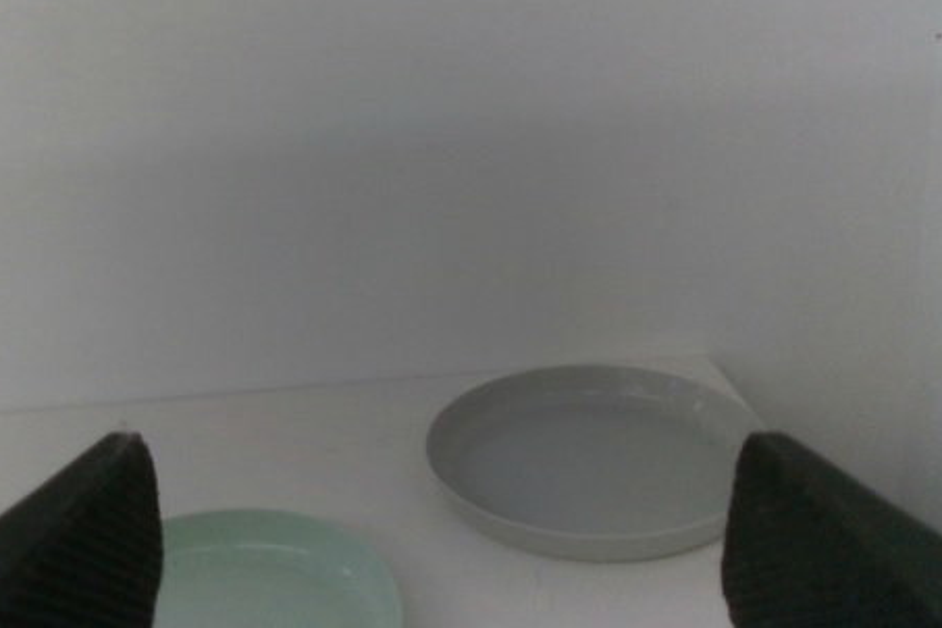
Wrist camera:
How far should the hand move laterally to line up with the grey bowl seen at (591,458)? No need to be exact. Tell me briefly. Answer: 109 mm to the right.
Is the fingertip distance to the mint green bowl seen at (273,568) shorter than 200 mm? Yes or no? Answer: No
how far ahead along the gripper direction is the grey bowl seen at (591,458)
No need to be exact. Tell me briefly. Answer: 371 mm more.
